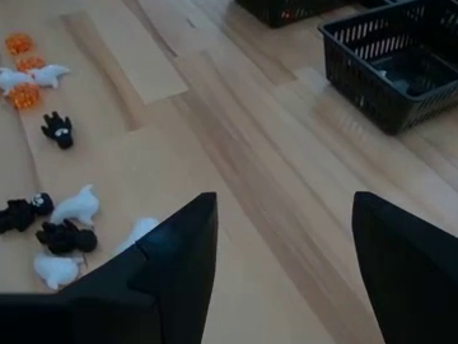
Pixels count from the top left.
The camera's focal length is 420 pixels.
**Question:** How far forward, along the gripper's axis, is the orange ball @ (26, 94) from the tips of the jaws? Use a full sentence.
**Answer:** The forward offset of the orange ball @ (26, 94) from the gripper's fingertips along the tool axis is 9.0 in.

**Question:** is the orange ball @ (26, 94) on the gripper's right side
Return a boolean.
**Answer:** False

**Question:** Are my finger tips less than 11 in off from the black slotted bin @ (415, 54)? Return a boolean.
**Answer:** False

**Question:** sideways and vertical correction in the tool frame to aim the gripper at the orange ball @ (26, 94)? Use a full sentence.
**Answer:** To center the orange ball @ (26, 94) on the tool axis, the gripper moves 7.5 in to the left and 1.2 in down.

